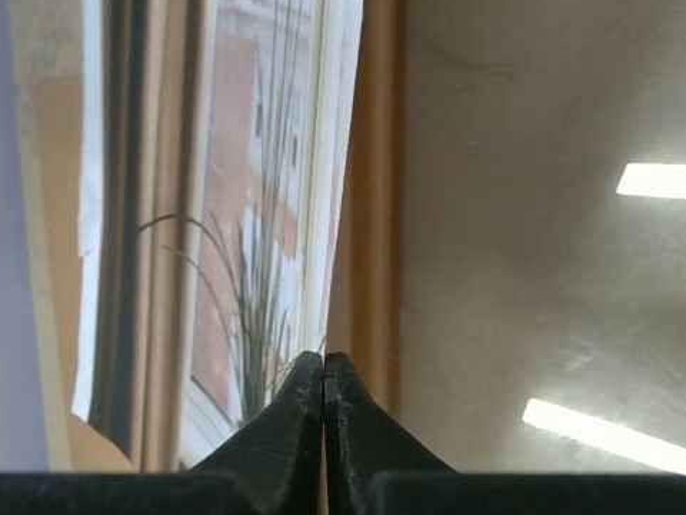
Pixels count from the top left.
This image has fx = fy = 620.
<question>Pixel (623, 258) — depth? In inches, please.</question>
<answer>About 6 inches.</answer>
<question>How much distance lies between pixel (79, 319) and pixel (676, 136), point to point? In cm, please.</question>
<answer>~40 centimeters</answer>
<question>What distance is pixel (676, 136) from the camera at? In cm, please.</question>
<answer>About 14 centimeters.</answer>
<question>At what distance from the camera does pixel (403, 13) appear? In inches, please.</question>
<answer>Close to 8 inches.</answer>
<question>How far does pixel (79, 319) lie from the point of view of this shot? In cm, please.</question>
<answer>Maybe 44 centimeters.</answer>
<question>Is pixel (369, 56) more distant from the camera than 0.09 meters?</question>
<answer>yes</answer>
